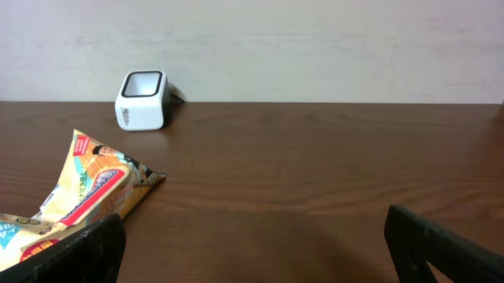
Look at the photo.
Question: Along the gripper's pointing direction, would the snack packet at <105, 181> lie beyond a 100 millimeters advance?
Answer: Yes

Question: If the hand keeps moving straight where it points, how far until the fingertips are level with the white barcode scanner at <142, 101> in mm? A rough figure will do.
Answer: Approximately 379 millimeters.

Question: How far must I translate sideways so my jaws align with the snack packet at <105, 181> in mm? A rough figure will do.
Answer: 164 millimeters to the left.

Question: sideways offset the white barcode scanner at <142, 101> vs gripper
Report lengths in mm. A rough figure will do.
Answer: 197 millimeters to the left or so.

